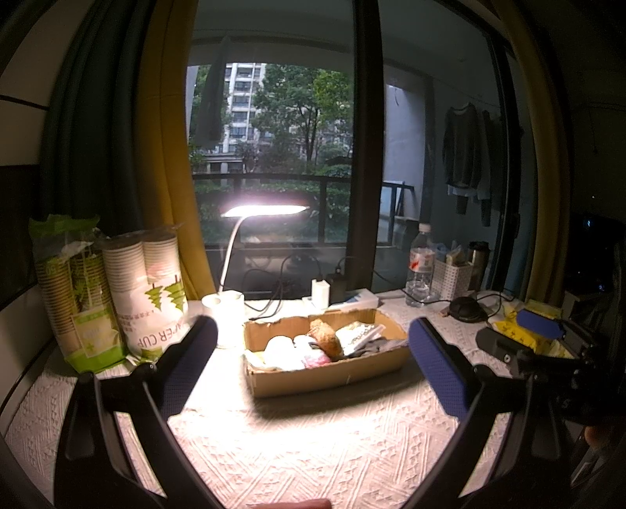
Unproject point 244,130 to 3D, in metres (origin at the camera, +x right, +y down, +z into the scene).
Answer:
(-0.181, -0.331, 0.571)

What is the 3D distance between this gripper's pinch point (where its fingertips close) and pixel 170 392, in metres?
0.085

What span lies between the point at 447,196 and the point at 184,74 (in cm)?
221.0

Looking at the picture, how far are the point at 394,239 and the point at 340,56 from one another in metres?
1.980

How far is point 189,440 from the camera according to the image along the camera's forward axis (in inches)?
7.91

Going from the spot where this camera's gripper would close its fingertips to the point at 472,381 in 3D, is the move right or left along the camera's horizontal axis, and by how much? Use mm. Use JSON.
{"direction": "right", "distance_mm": 58}

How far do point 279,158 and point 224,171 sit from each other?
0.155 meters

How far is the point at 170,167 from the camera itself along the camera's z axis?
40.9cm

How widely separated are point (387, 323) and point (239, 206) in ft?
1.094

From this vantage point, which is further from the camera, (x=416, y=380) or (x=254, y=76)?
(x=254, y=76)

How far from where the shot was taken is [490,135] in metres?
1.224

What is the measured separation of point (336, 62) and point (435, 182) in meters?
1.877

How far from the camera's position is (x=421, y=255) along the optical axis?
1.836ft

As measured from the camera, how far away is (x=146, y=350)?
0.317m

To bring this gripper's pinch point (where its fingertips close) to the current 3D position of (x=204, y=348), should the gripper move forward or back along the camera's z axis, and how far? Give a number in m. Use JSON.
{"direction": "back", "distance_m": 0.036}

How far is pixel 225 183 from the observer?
0.600 meters

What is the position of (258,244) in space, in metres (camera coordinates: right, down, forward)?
(-0.151, -0.025, 0.670)

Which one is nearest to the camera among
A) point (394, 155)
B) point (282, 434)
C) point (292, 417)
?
point (282, 434)

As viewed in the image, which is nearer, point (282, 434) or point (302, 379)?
point (282, 434)

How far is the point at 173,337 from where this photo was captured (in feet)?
1.184

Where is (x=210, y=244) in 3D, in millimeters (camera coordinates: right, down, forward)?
(-276, -22, 620)

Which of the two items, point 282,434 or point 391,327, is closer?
point 282,434

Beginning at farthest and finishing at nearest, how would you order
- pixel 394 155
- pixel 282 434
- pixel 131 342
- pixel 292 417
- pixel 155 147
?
1. pixel 394 155
2. pixel 155 147
3. pixel 131 342
4. pixel 292 417
5. pixel 282 434

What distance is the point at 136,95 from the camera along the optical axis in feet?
1.034

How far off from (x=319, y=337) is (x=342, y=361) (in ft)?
0.175

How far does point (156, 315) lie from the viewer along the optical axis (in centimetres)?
32.8

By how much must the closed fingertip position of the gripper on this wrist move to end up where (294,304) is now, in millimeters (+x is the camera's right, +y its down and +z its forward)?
(-42, 96, 470)
